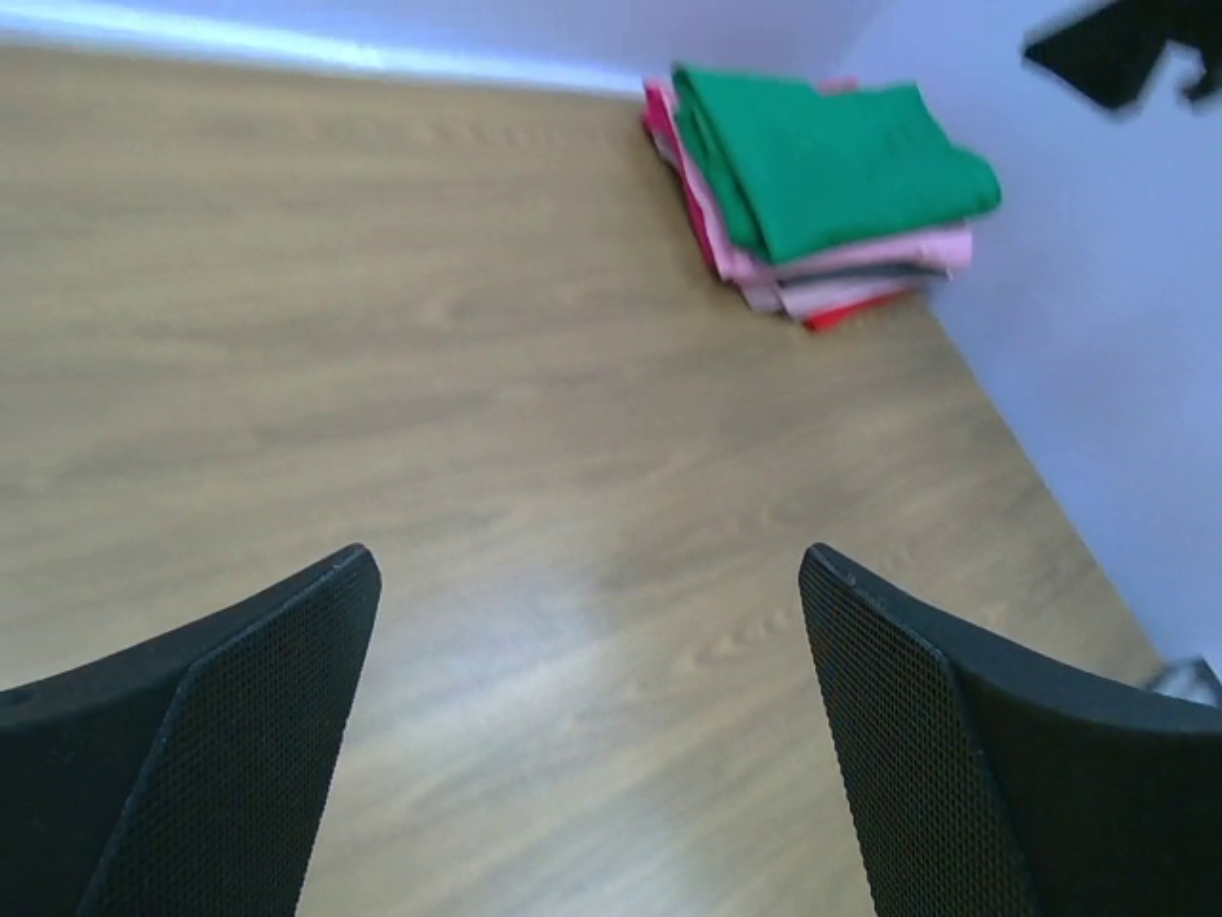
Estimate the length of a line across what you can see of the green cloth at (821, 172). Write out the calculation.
Real size ≈ 28.0 cm
Endpoints: (696, 162), (997, 186)
Size in the image = √((997 − 696)² + (186 − 162)²) = 302 px
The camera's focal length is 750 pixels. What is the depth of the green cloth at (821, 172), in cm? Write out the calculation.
Depth = focal length × real size ÷ size in the image = 750 × 28.0 ÷ 302 = 69.5 cm
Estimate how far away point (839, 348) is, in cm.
69.9
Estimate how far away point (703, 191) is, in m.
0.650
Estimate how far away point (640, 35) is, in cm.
71.7
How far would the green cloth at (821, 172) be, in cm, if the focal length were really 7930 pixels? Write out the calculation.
Depth = focal length × real size ÷ size in the image = 7930 × 28.0 ÷ 302 = 735.2 cm
